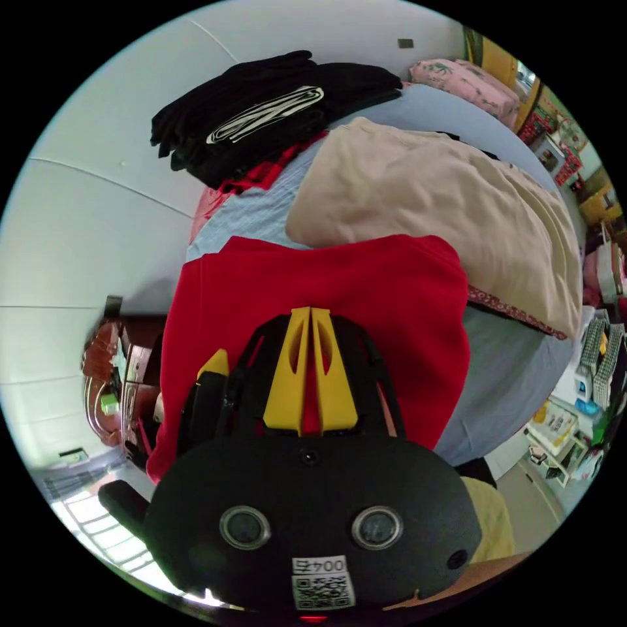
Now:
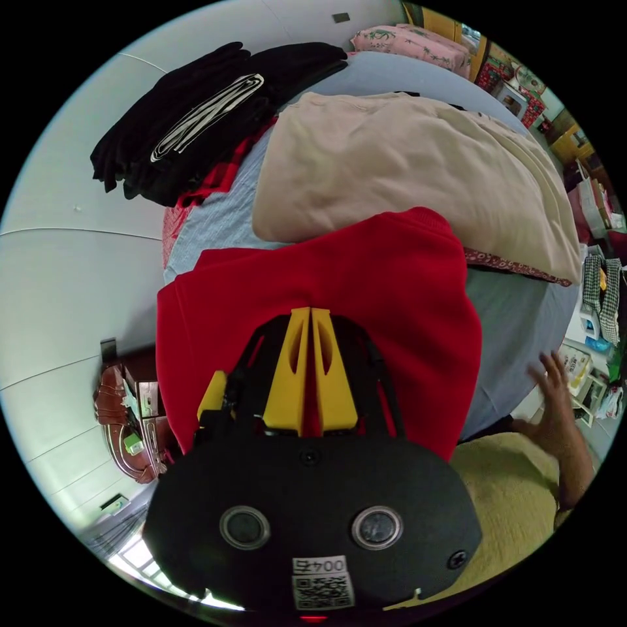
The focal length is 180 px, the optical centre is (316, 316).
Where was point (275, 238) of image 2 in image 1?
[303, 241]
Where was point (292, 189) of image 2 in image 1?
[327, 202]
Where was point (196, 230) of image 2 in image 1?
[229, 217]
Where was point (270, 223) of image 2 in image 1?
[301, 227]
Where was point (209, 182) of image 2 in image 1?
[252, 176]
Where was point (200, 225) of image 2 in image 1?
[234, 213]
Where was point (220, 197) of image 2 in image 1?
[259, 193]
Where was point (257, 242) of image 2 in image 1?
[283, 241]
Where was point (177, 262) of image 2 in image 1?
[203, 241]
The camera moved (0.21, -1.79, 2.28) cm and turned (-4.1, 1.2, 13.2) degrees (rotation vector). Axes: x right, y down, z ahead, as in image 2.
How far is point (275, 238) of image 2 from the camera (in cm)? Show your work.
In image 1: (303, 241)
Lens distortion: small
Corrected for the turn = (303, 241) rotated by (4.1, -1.2, -13.2) degrees = (280, 231)
Parallax in y = 231 − 238 = -7 px, too small to triangulate
Estimated depth ≈ 20.7 cm
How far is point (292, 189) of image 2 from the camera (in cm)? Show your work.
In image 1: (327, 202)
Lens distortion: too large to triangulate
Estimated depth ≈ 17.6 cm
